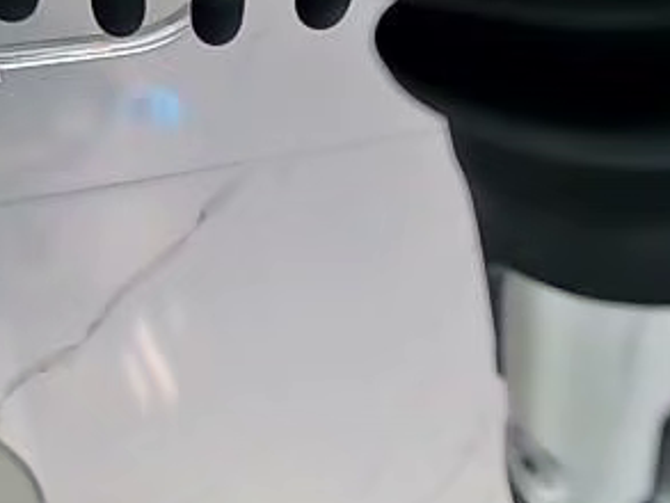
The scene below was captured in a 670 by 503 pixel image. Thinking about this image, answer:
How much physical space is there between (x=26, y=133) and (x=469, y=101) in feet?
1.91

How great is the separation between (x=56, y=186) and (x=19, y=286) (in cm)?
9.6

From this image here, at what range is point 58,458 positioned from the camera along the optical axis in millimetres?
668

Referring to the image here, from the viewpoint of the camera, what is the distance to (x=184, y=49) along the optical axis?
1.997 feet

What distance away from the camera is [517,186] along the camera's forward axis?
2.88 inches

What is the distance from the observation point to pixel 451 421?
831 mm

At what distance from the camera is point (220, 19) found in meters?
0.20

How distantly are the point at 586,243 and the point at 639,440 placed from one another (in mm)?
33

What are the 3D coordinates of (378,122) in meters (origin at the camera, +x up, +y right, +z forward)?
(0.127, 0.042, 0.697)

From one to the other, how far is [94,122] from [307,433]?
38.8 centimetres

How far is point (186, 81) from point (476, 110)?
0.58 metres

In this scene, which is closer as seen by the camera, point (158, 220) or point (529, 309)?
point (529, 309)

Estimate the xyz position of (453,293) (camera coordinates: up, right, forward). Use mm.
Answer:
(-42, 122, 786)

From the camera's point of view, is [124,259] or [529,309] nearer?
[529,309]

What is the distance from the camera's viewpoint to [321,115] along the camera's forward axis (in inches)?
26.57

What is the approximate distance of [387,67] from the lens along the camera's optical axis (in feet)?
0.26

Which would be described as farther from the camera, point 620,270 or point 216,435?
point 216,435

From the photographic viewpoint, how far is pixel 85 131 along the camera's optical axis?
59.4 cm

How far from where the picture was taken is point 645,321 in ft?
0.26

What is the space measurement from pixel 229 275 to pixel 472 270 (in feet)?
0.87

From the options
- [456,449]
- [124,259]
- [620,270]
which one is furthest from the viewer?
[456,449]

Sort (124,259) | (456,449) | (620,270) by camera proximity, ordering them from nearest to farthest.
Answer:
(620,270) → (124,259) → (456,449)

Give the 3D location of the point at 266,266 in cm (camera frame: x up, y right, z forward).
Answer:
(-1.4, -6.7, 69.6)
